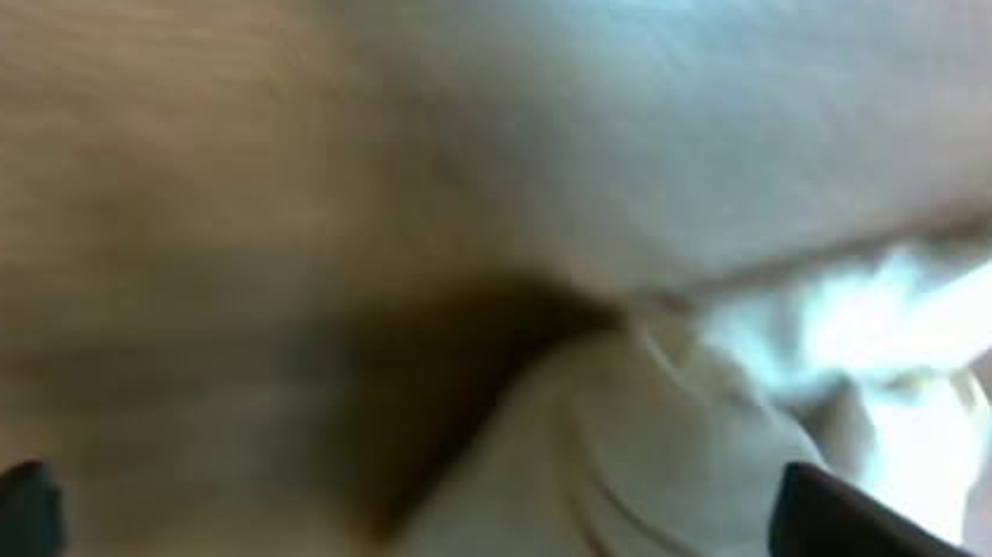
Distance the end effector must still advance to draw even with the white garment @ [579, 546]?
24 millimeters
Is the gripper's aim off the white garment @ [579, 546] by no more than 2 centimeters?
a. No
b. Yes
a. No
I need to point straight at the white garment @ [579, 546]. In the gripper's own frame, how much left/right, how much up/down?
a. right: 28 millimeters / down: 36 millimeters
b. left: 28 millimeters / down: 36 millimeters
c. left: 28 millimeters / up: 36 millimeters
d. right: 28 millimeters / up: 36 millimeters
a. right: 28 millimeters / down: 36 millimeters
